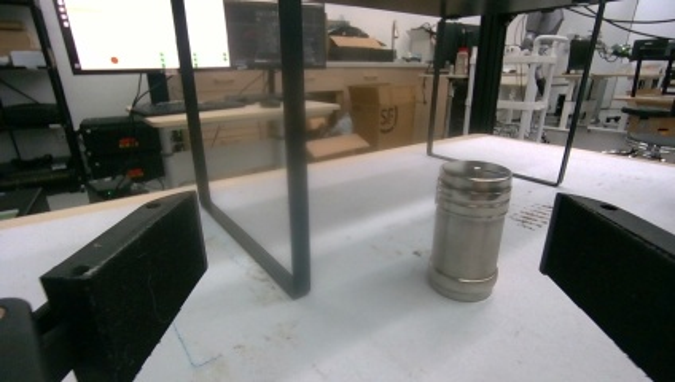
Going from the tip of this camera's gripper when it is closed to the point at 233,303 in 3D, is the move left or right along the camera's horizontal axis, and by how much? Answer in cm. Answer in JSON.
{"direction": "left", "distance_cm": 7.4}

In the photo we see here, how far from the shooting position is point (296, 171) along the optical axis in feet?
0.609

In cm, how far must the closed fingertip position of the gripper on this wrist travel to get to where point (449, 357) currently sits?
10.7

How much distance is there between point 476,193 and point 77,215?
14.30 inches

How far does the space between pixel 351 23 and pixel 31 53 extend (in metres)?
2.406

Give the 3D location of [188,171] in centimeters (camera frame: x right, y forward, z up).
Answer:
(-72.2, 166.6, 9.9)

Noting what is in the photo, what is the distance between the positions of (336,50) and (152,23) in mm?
1736

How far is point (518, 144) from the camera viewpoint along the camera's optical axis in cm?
64.6

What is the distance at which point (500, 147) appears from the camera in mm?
617

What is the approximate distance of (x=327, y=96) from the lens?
2843 millimetres

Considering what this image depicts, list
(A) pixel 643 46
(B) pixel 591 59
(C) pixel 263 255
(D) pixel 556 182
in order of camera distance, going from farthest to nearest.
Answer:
(A) pixel 643 46 > (D) pixel 556 182 > (B) pixel 591 59 > (C) pixel 263 255

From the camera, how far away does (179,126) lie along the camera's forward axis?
1.178m

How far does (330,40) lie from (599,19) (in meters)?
2.770

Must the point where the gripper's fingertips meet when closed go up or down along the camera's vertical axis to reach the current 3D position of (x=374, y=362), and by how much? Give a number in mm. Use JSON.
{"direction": "down", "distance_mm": 77}

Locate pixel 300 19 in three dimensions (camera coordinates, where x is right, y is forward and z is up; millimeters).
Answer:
(-18, 163, 81)

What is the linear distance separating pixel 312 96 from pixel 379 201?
8.281 feet

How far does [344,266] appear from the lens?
0.252m

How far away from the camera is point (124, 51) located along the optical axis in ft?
4.412

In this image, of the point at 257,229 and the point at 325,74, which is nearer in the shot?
the point at 257,229

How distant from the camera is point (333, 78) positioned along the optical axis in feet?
9.176

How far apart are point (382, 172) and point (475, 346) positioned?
31.2 cm

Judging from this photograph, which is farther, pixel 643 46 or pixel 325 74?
pixel 643 46

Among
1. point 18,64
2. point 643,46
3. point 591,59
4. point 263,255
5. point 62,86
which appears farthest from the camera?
point 643,46

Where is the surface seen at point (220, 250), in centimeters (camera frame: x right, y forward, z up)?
(-9.3, 27.3, -4.7)

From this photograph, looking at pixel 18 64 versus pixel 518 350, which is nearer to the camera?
pixel 518 350

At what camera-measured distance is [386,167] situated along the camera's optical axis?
49.4 centimetres

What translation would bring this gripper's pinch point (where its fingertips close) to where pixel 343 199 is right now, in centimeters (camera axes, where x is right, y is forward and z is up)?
(-0.4, 26.5, -0.1)
